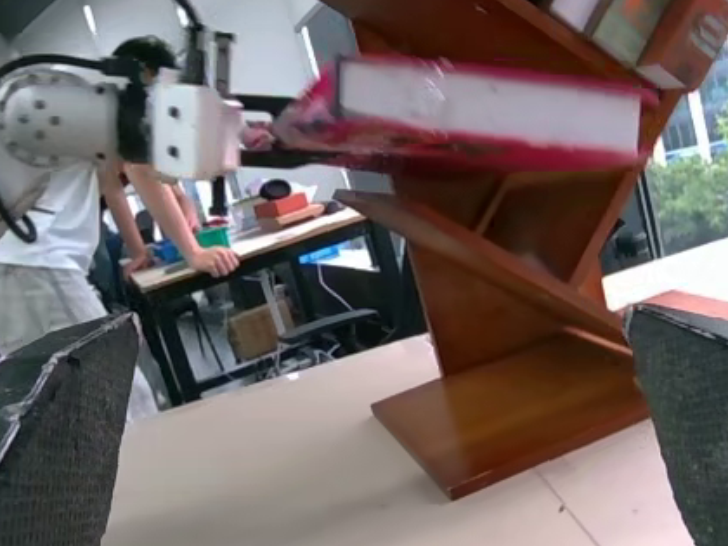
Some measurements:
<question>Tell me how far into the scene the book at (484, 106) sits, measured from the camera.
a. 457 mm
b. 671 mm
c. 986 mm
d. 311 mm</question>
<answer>d. 311 mm</answer>
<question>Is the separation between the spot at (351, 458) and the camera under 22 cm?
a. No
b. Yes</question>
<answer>a. No</answer>
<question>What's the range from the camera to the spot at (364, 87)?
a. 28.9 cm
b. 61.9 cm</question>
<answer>a. 28.9 cm</answer>
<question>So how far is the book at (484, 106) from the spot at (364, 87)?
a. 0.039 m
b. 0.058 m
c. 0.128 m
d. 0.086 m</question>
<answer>b. 0.058 m</answer>
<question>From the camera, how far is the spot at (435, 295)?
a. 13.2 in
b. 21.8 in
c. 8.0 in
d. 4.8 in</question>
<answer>b. 21.8 in</answer>
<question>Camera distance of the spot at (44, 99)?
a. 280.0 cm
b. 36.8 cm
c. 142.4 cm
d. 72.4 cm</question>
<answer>b. 36.8 cm</answer>
